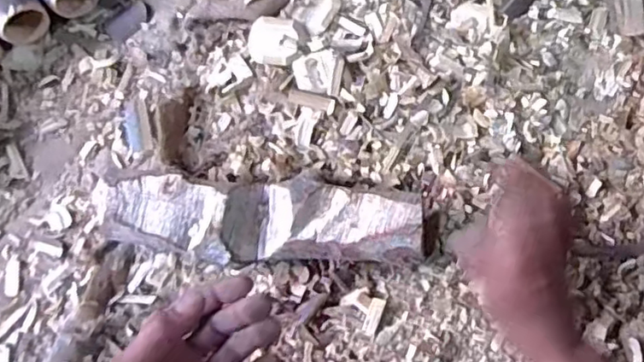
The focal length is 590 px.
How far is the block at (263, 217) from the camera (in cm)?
61.8
